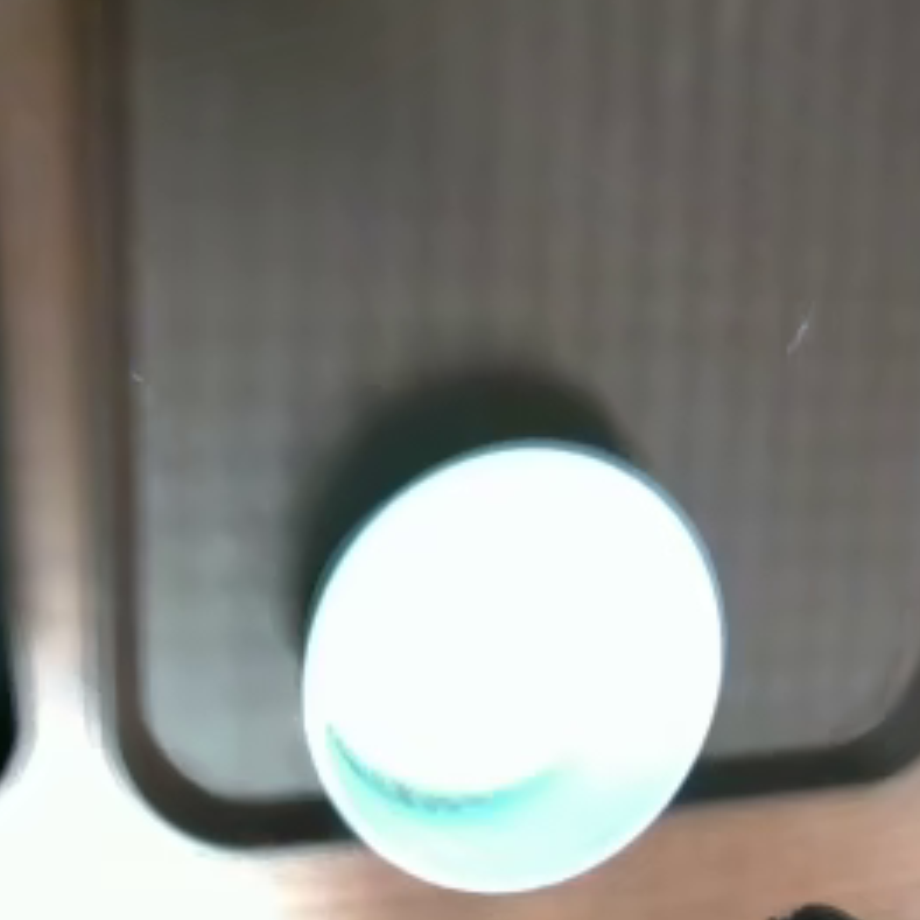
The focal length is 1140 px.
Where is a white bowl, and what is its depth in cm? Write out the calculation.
Location: (512, 666)
Opposite edges: (512, 442), (512, 893)
Size in pixels = 893 − 442 = 451 px
Real size ≈ 12.7 cm
Distance from the camera = focal length × real size / size in pixels = 1140 × 12.7 / 451 = 32.1 cm
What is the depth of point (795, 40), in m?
0.34
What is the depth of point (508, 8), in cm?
31.1
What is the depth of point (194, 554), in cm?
31.3
